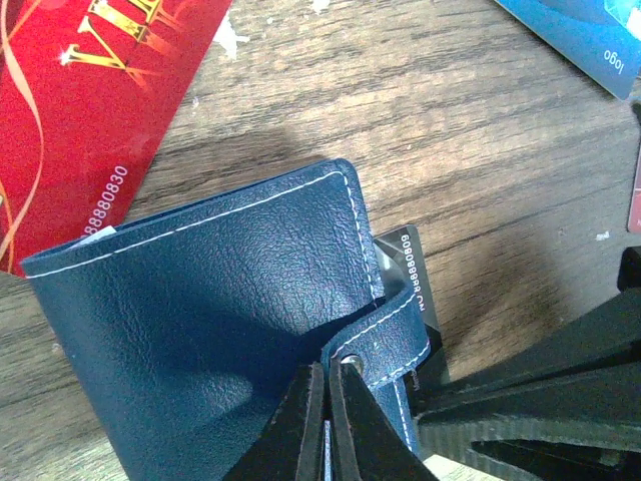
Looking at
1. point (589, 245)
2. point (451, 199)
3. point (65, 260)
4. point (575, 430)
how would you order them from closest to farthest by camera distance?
point (65, 260), point (575, 430), point (451, 199), point (589, 245)

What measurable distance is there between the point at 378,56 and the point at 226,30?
0.043 meters

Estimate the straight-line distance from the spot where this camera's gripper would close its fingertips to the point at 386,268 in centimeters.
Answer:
3.5

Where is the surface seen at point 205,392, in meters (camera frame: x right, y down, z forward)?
(-0.027, 0.034, 0.089)

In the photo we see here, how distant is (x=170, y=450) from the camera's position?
0.089 m

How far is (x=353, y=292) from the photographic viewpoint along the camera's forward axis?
100 mm

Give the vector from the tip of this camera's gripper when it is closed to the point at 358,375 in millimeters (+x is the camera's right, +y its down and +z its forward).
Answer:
(7, -7, -12)

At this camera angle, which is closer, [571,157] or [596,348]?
[596,348]

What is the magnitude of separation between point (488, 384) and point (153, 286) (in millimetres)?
100

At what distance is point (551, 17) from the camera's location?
0.133 m

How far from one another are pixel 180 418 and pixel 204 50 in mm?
87

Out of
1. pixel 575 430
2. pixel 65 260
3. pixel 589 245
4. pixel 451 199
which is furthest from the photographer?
pixel 589 245

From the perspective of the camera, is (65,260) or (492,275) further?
(492,275)

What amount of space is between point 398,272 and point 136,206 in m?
0.070

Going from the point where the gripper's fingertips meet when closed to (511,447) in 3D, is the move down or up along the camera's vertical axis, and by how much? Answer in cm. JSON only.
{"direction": "down", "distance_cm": 3.0}

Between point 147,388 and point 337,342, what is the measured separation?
44mm

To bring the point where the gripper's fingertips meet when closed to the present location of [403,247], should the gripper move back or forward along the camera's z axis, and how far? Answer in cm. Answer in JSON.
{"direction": "forward", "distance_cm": 3.0}

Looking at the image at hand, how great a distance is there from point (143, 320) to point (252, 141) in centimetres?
5.2

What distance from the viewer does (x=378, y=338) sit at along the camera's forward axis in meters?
0.102

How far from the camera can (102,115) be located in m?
0.089

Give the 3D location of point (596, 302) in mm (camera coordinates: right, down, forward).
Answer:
(117, 25, 167)

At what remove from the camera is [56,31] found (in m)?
0.084

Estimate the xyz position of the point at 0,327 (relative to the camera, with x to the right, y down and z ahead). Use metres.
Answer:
(-0.074, 0.019, 0.088)

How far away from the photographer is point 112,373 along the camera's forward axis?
8.4cm

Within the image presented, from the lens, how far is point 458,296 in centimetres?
13.7

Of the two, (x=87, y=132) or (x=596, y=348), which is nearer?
(x=87, y=132)

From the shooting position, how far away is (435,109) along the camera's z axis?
0.404 feet
